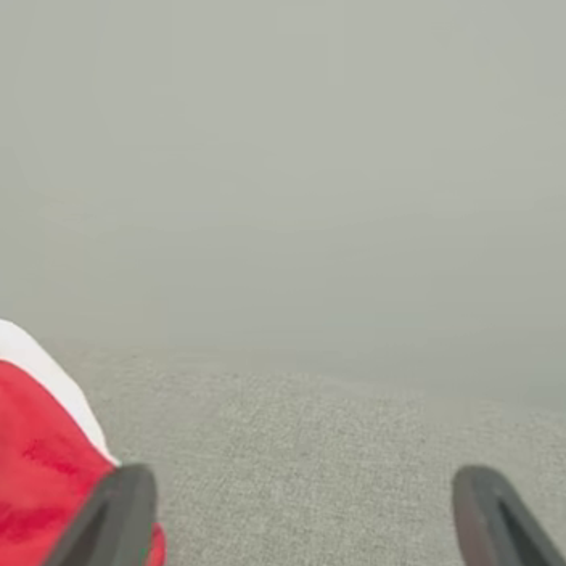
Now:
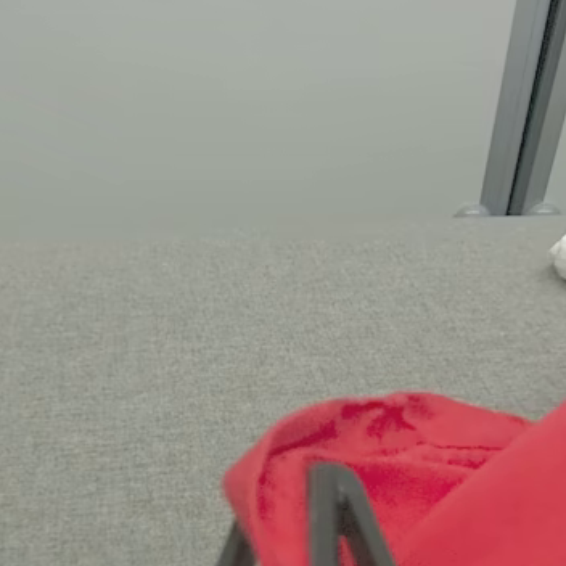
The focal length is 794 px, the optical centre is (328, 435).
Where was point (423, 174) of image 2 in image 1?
out of view
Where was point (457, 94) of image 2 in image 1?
out of view
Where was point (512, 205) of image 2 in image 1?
out of view
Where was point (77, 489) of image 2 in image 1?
out of view
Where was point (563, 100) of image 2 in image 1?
out of view
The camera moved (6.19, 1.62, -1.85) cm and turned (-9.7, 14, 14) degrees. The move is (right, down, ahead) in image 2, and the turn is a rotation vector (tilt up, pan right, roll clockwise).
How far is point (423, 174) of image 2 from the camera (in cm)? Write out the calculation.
Same point in image 1: out of view, so can't triangulate
Depth ~ 70.5 cm
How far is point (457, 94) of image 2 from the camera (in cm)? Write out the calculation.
Same point in image 1: out of view, so can't triangulate
Depth ~ 66.4 cm
